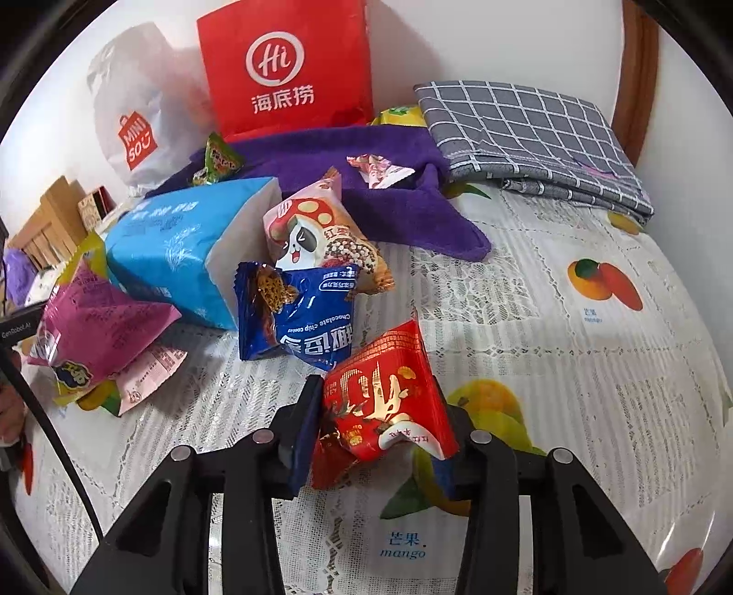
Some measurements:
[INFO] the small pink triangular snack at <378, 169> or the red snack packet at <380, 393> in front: The red snack packet.
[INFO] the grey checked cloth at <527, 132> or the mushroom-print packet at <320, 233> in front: The mushroom-print packet.
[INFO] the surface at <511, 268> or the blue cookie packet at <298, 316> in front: The blue cookie packet at <298, 316>.
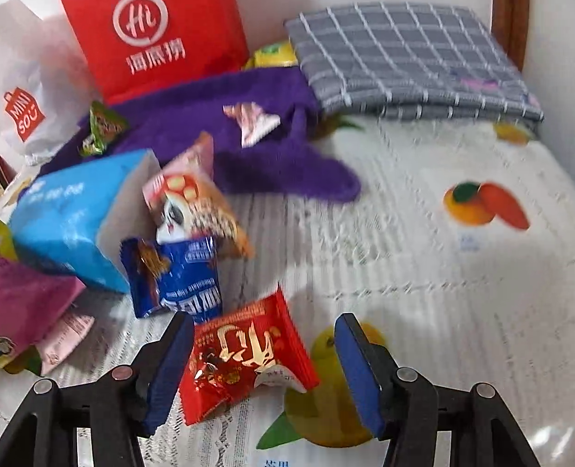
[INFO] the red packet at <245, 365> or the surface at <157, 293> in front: The red packet at <245, 365>.
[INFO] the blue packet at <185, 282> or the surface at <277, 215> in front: The blue packet at <185, 282>.
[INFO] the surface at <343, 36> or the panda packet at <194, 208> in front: The panda packet at <194, 208>.
